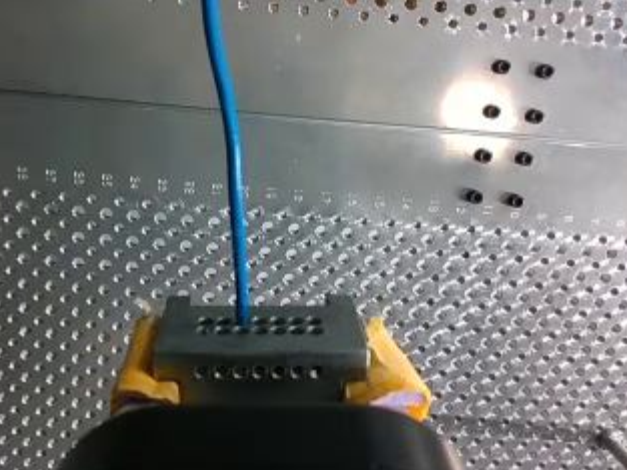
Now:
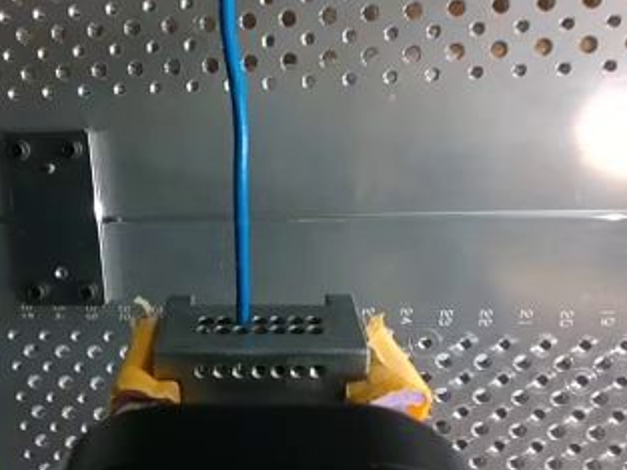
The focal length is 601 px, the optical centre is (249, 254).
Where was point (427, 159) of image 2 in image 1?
[150, 60]
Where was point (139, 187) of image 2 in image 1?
out of view
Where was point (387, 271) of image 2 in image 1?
[121, 145]
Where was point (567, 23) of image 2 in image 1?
out of view
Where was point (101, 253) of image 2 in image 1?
out of view
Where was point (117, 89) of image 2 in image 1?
out of view
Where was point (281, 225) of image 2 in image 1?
[40, 101]
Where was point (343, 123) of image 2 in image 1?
[88, 24]
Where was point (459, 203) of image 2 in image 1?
[173, 97]
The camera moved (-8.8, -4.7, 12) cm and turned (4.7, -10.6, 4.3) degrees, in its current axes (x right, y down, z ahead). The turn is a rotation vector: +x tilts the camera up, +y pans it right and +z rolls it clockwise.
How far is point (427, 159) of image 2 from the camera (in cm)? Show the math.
In image 1: (150, 60)
Lens distortion: small
Without the rotation = (150, 60) rotated by (-4.7, 10.6, -4.3) degrees = (251, 119)
Parallax in x = 251 - 427 = -176 px
Pixels from centre = 251 - 249 = 2 px
Depth = (focal length * move right - pixels from centre * move ahead) / parallax = (601 * (-8.8) - 2 * 12) / (-176) = (-5288.8 - 24) / (-176) = -5312.8 / (-176) = 30.2 cm
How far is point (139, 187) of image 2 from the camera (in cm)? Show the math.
In image 1: out of view, so can't triangulate
Depth by eye ≈ 33.2 cm
